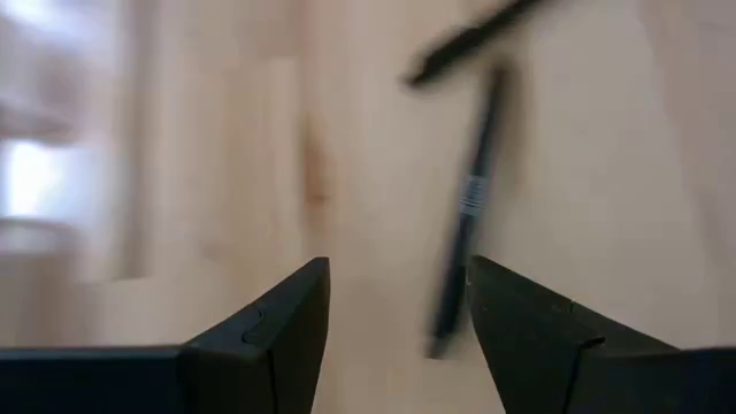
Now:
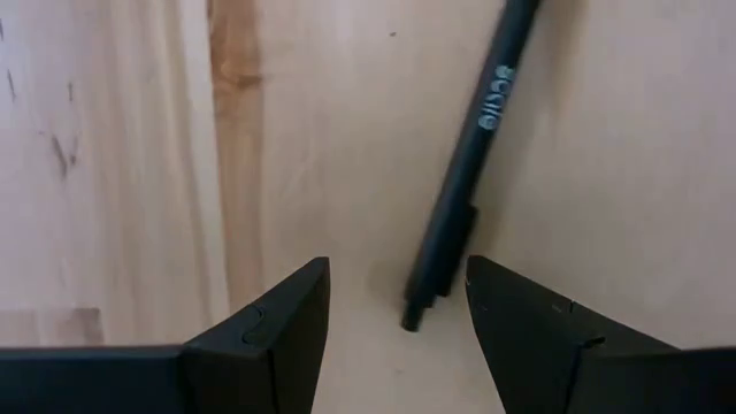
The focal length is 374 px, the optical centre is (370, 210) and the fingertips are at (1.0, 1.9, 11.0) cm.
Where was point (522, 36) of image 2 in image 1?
[481, 151]
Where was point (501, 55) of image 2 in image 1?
[471, 169]
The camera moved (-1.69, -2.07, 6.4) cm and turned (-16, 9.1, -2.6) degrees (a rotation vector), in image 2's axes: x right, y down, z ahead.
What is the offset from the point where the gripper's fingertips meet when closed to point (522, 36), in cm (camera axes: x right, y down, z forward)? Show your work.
Same point in image 1: (481, 151)
Lens distortion: small
With the camera's turn undone = (481, 151) rotated by (16, -9.1, 2.6) degrees = (430, 44)
Parallax in x = 430 − 522 = -92 px
Pixels from centre = 430 − 370 = 60 px
Depth = (focal length × move right − pixels from centre × move ahead) ÷ parallax = (374 × (-1.69) − 60 × 6.4) ÷ (-92) = (-632.06 − 384) ÷ (-92) = -1016.06 ÷ (-92) = 11.0 cm
Right of the camera = (x − centre x) × depth ÷ focal length = (522 − 370) × 11.0 ÷ 374 = 4.5 cm
Down from the camera = (y − centre y) × depth ÷ focal length = (36 − 210) × 11.0 ÷ 374 = -5.1 cm
Offset = (right, down, depth) − fingertips = (4.5, -5.1, 11.0) − (1.0, 1.9, 11.0) = (3.5, -7.0, 0.0) cm
Would closing now pinch that exact spot? no
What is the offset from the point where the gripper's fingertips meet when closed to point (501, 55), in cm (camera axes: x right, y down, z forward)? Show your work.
Same point in image 1: (471, 169)
Lens distortion: small
With the camera's turn undone = (471, 169) rotated by (16, -9.1, 2.6) degrees = (418, 64)
Parallax in x = 418 − 501 = -83 px
Pixels from centre = 418 − 370 = 48 px
Depth = (focal length × move right − pixels from centre × move ahead) ÷ parallax = (374 × (-1.69) − 48 × 6.4) ÷ (-83) = (-632.06 − 307.2) ÷ (-83) = -939.26 ÷ (-83) = 11.3 cm
Right of the camera = (x − centre x) × depth ÷ focal length = (501 − 370) × 11.3 ÷ 374 = 4.0 cm
Down from the camera = (y − centre y) × depth ÷ focal length = (55 − 210) × 11.3 ÷ 374 = -4.7 cm
Offset = (right, down, depth) − fingertips = (4.0, -4.7, 11.3) − (1.0, 1.9, 11.0) = (3.0, -6.6, 0.3) cm
Would closing now pinch that exact spot? no
